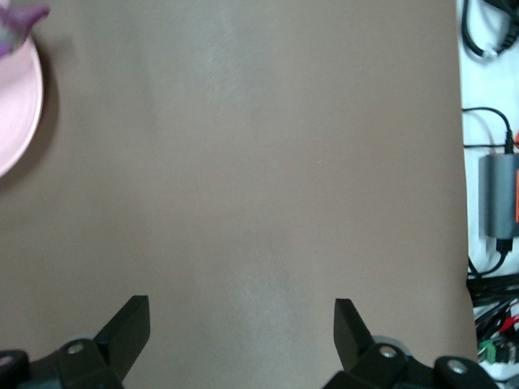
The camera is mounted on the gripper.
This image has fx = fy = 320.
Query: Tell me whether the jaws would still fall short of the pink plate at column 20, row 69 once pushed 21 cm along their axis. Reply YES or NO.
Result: NO
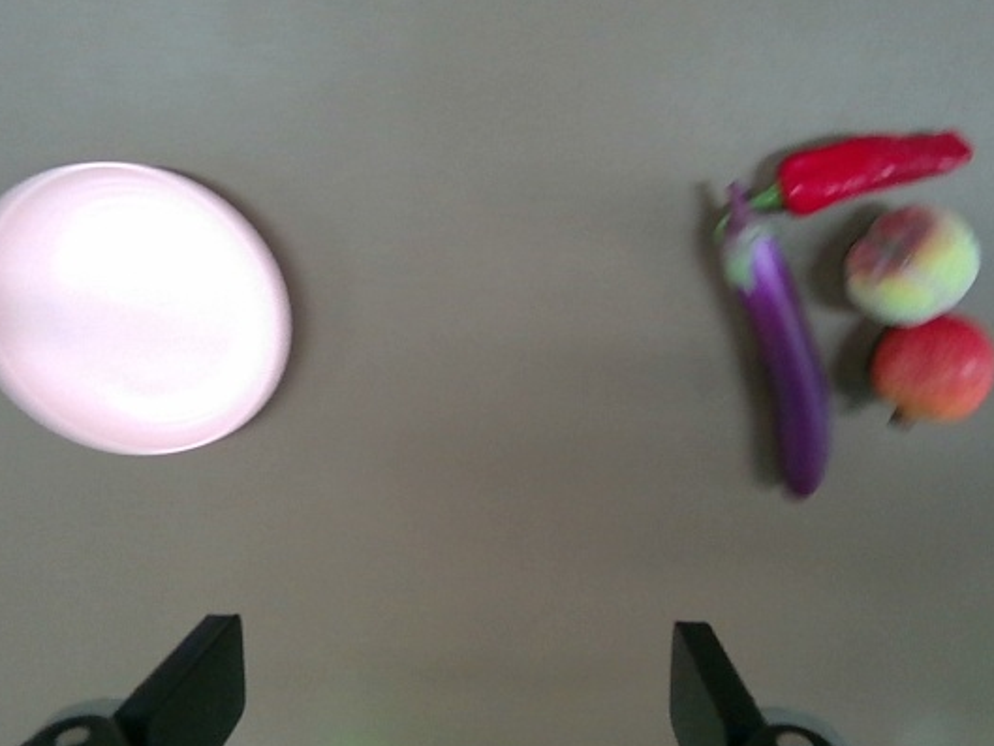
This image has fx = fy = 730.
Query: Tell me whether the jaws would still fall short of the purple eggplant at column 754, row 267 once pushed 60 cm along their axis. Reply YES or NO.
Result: NO
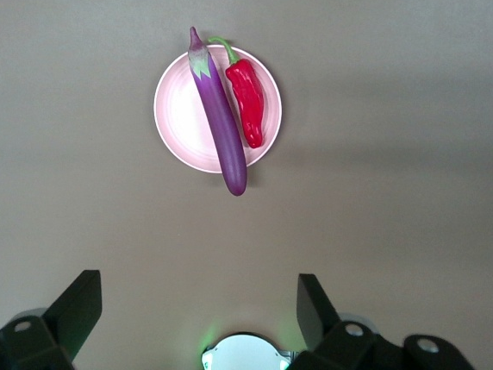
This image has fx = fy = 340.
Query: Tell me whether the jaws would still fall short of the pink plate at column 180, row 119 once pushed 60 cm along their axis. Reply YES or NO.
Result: NO
